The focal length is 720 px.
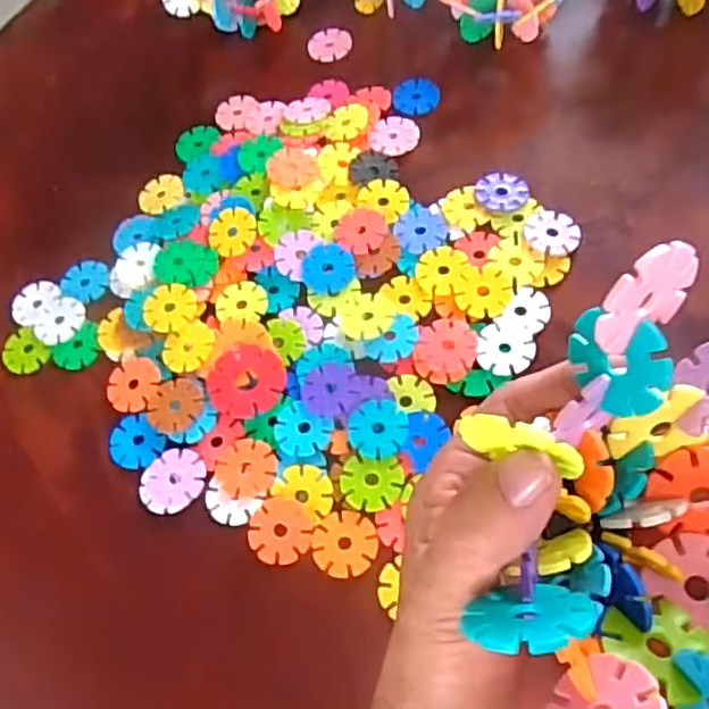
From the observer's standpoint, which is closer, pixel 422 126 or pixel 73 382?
pixel 73 382

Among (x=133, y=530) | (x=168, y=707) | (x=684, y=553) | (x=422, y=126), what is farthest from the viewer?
(x=422, y=126)

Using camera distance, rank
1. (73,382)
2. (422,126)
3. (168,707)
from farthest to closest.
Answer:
1. (422,126)
2. (73,382)
3. (168,707)

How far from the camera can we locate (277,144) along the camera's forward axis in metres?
0.467

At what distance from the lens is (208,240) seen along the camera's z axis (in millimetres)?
442

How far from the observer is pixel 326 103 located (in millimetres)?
487

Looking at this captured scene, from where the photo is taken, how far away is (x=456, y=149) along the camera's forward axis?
45.9 centimetres

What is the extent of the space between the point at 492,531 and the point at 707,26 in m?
0.459

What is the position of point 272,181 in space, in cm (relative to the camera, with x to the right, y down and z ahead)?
(-5.1, -10.8, 44.5)

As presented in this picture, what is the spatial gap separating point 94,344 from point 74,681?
184mm

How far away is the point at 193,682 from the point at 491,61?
42.3 cm

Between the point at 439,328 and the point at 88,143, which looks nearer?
the point at 439,328

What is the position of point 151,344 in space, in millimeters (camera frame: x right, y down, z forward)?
(-117, -6, 414)

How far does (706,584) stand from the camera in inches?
8.56

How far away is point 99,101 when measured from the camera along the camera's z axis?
1.766 feet

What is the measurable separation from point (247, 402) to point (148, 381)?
61 mm

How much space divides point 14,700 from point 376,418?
218 millimetres

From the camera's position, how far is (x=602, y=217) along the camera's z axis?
41.8cm

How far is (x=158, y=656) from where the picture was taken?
34.5cm

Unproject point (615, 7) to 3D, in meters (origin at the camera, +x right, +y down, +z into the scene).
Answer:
(0.182, -0.242, 0.499)

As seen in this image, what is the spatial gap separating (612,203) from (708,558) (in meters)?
0.256

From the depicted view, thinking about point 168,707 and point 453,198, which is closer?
point 168,707

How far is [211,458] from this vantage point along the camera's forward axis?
37.9 cm
